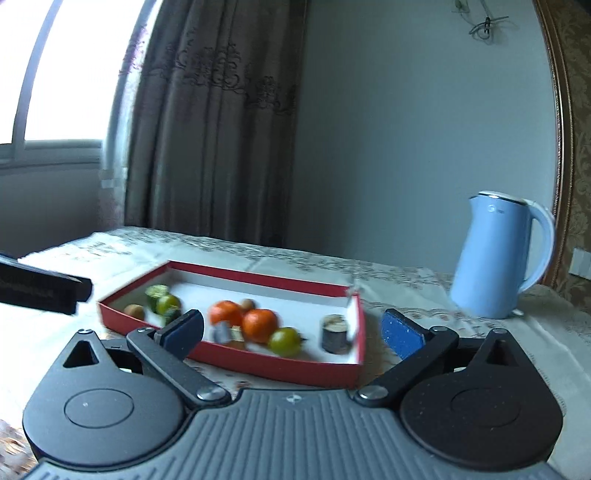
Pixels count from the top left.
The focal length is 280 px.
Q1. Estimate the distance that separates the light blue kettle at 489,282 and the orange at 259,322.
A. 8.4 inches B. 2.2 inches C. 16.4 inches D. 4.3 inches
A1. C.

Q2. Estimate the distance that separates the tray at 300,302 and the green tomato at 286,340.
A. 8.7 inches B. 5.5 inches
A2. B.

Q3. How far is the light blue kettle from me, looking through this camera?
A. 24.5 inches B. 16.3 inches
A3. B.

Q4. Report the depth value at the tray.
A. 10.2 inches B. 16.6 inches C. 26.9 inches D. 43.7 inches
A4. B.

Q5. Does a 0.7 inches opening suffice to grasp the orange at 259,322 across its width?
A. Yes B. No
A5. B.

